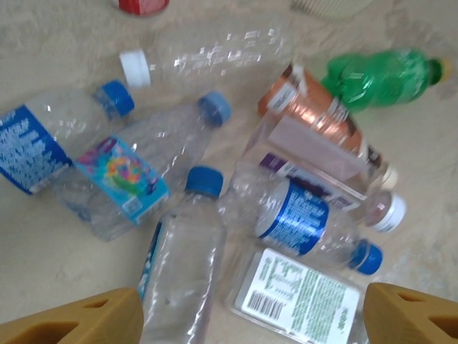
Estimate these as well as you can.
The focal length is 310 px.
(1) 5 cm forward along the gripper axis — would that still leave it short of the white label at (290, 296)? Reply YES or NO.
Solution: YES
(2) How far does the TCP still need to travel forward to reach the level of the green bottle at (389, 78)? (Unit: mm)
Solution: 266
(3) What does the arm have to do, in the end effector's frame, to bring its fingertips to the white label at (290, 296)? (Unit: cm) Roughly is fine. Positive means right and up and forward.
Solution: [+3, -12, +11]
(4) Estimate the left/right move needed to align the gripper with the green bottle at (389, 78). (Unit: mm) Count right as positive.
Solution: +145
